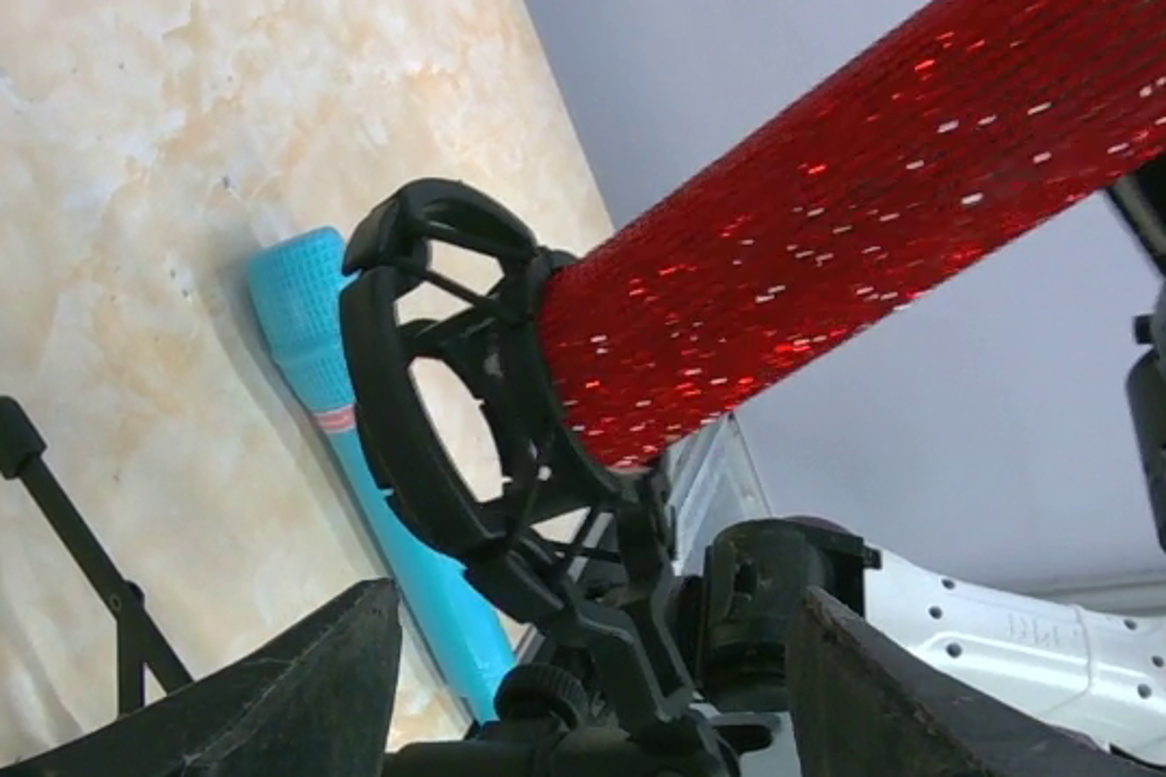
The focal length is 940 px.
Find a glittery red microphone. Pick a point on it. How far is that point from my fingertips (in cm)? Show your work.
Where the fingertips would meet: pixel (584, 611), depth ≈ 14.9 cm
Glittery red microphone: pixel (1056, 72), depth ≈ 12.5 cm
Ahead = object depth - fingertip depth = 12.5 - 14.9 = -2.4 cm
Right of the fingertips ≈ 6.4 cm
Down from the fingertips ≈ -7.6 cm
Distance = sqrt(ahead^2 + right^2 + down^2) = sqrt((-2.4)^2 + 6.4^2 + (-7.6)^2) = 10.2 cm
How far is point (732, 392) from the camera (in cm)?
16.1
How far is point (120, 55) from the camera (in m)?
0.32
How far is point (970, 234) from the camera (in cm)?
14.0
